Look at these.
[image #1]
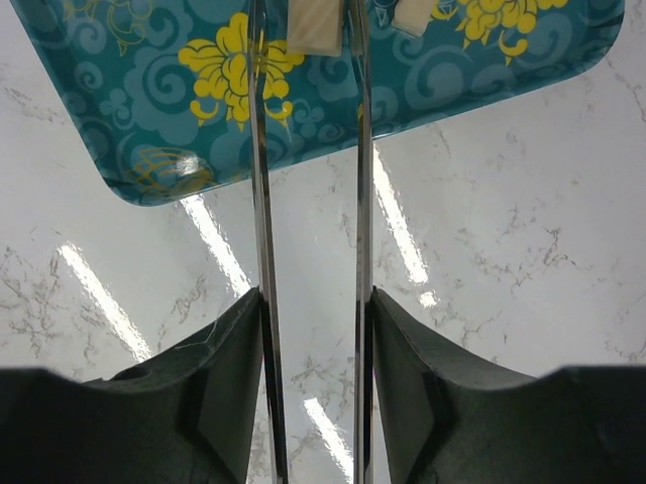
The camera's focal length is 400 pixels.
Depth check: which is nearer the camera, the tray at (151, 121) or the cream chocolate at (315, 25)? The cream chocolate
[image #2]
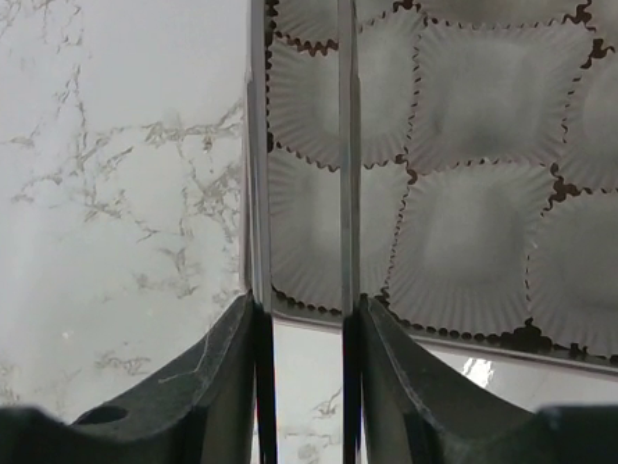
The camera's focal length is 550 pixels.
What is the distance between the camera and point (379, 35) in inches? 9 inches
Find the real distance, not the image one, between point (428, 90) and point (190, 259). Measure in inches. 6 inches
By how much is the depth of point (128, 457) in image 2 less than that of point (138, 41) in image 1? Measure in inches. 6 inches
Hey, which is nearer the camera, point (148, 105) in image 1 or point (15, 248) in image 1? Point (148, 105) in image 1
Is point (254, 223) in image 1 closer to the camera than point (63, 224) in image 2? Yep
